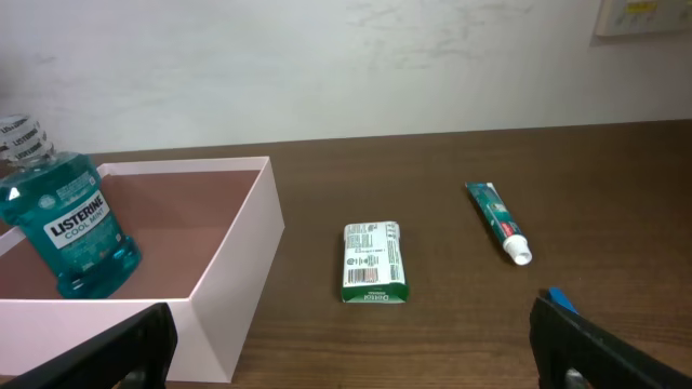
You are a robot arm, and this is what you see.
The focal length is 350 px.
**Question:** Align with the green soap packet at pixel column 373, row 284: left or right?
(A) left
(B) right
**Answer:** (B) right

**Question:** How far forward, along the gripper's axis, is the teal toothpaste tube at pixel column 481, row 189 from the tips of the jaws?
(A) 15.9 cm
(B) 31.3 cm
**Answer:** (B) 31.3 cm

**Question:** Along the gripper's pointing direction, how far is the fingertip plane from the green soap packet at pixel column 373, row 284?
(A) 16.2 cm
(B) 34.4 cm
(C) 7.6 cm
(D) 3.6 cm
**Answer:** (A) 16.2 cm

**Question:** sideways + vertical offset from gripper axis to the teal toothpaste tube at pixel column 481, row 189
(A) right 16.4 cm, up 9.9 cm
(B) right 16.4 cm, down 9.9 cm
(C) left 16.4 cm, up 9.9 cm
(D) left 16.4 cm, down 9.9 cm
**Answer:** (B) right 16.4 cm, down 9.9 cm

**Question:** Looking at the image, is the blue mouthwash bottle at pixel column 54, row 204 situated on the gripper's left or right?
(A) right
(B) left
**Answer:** (B) left

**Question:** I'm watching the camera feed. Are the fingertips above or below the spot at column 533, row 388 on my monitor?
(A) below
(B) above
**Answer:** (B) above

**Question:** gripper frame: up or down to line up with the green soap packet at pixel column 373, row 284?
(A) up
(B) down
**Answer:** (B) down

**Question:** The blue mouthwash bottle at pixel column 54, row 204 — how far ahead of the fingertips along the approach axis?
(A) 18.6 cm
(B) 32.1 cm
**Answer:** (A) 18.6 cm

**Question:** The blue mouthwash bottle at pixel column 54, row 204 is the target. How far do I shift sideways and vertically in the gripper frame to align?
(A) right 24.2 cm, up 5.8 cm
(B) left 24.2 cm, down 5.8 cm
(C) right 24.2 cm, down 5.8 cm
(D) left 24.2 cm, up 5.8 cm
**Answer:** (B) left 24.2 cm, down 5.8 cm

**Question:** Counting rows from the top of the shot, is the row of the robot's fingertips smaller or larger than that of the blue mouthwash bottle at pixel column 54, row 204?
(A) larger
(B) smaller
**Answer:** (A) larger

